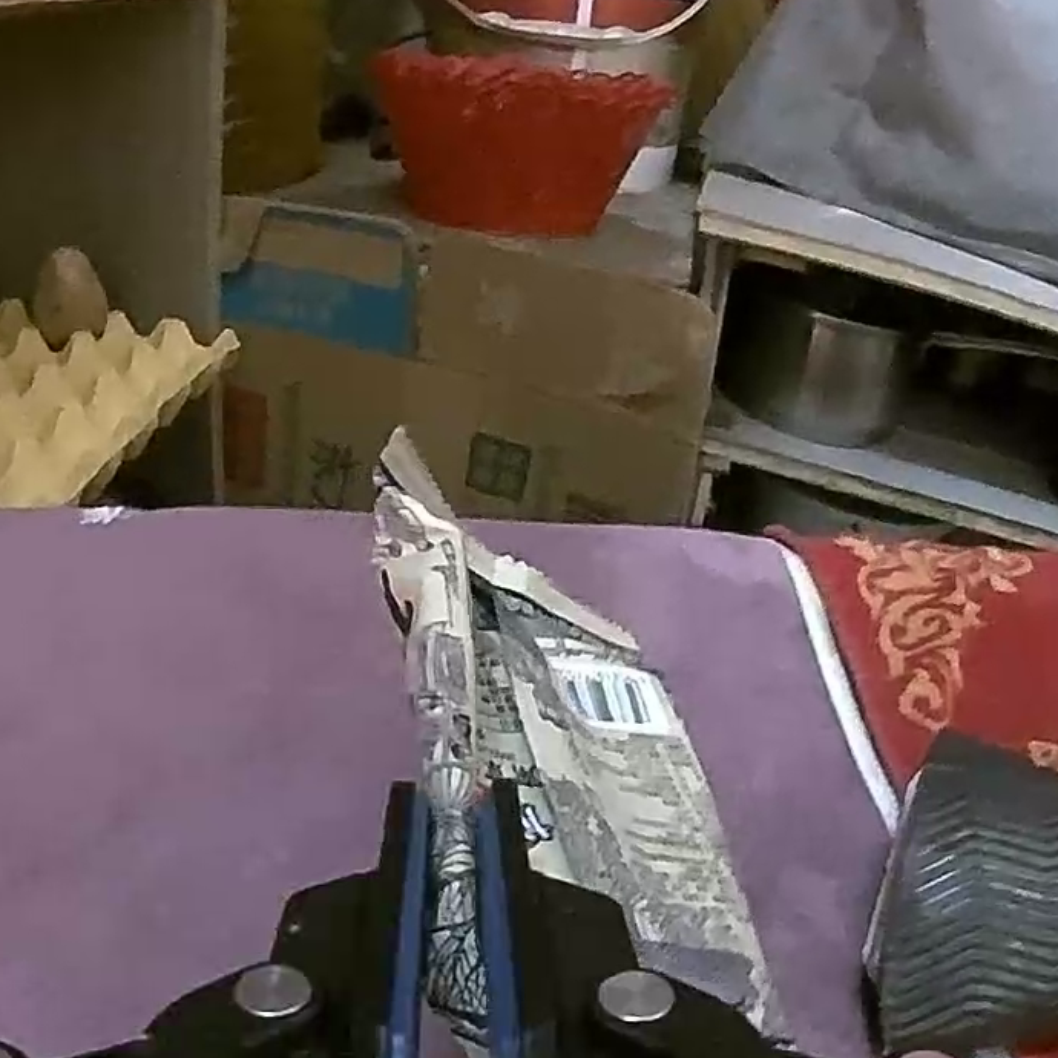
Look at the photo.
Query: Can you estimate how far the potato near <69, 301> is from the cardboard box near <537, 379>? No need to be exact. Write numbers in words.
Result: three hundred thirty-one millimetres
